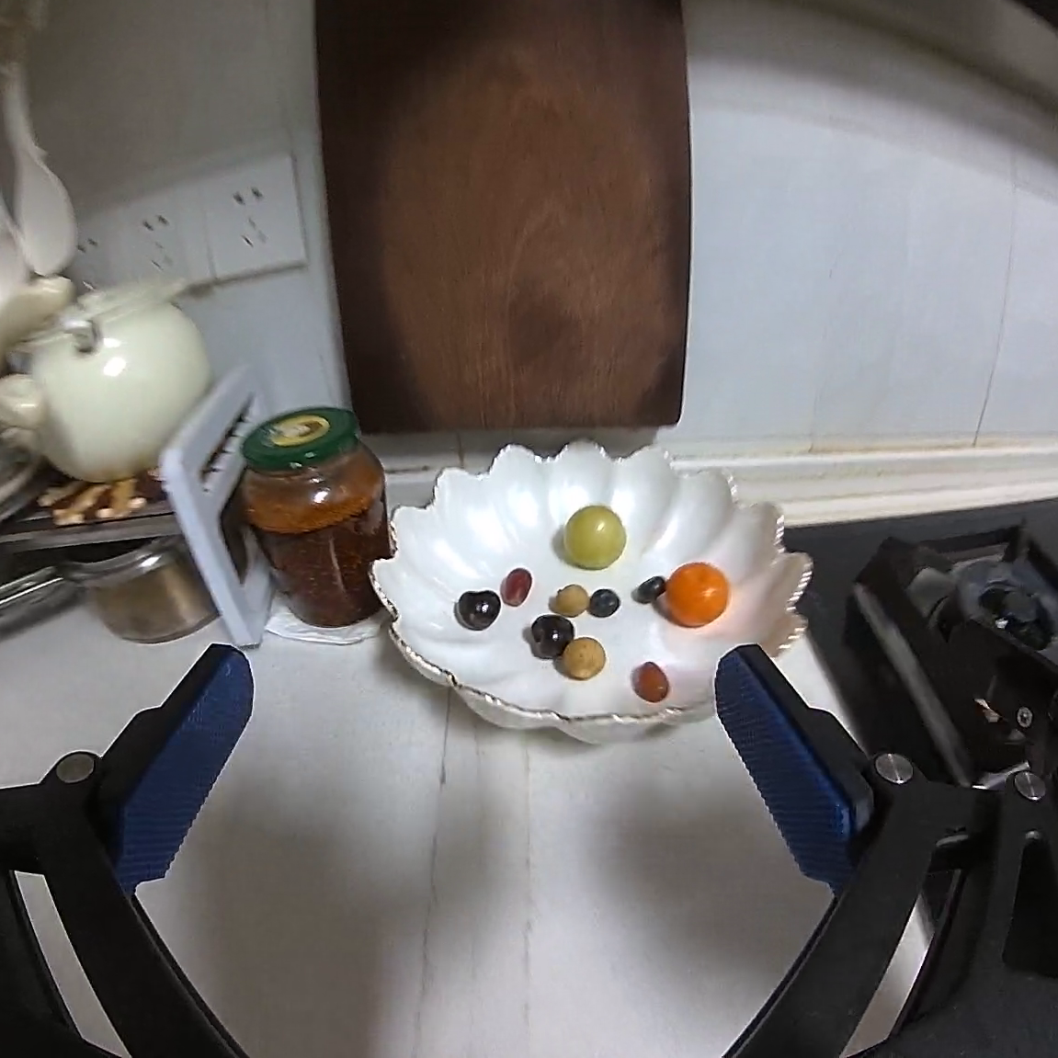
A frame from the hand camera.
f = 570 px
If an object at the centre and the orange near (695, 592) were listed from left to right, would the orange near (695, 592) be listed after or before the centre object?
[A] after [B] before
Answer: [A]
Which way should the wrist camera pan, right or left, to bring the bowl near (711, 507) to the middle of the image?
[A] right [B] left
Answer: [A]
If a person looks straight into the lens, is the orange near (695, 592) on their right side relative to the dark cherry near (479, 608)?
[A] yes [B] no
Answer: [B]
